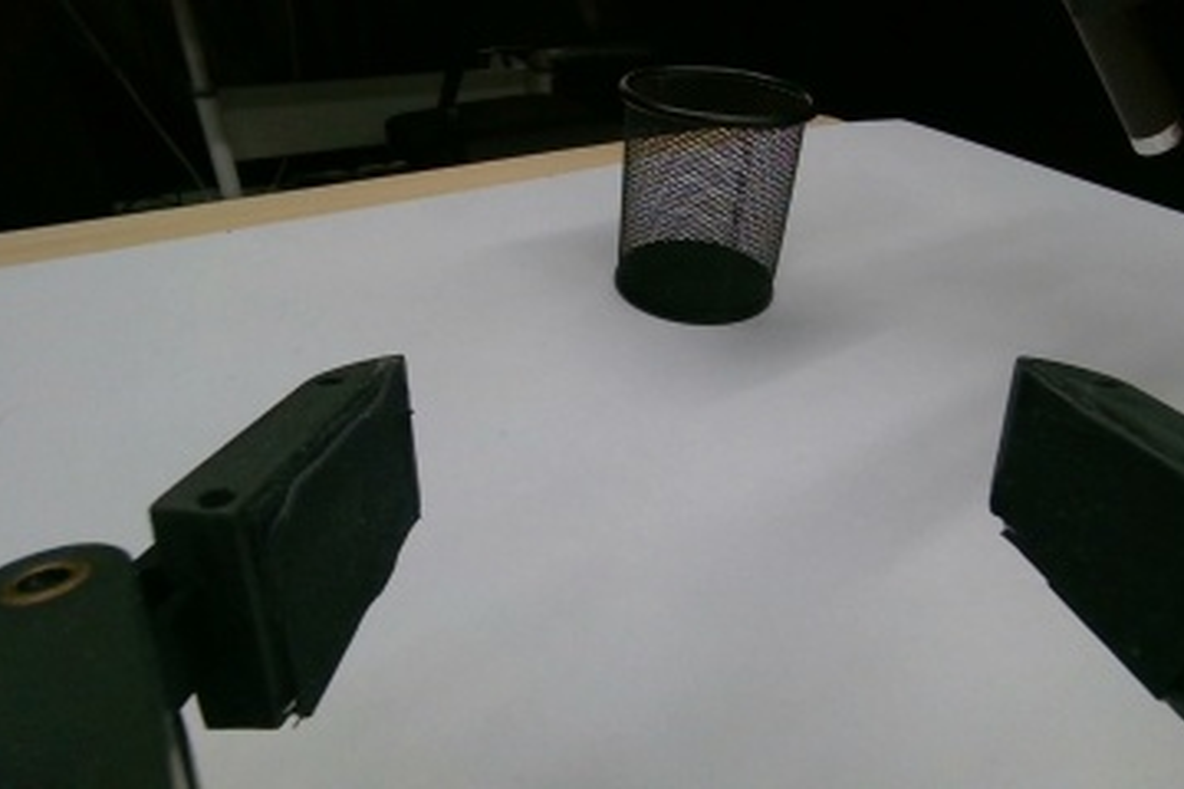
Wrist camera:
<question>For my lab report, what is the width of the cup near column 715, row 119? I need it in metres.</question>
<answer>approx. 0.077 m</answer>
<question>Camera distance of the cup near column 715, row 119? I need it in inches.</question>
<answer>approx. 11.4 in</answer>
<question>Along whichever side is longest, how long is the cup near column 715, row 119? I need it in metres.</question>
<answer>approx. 0.128 m</answer>
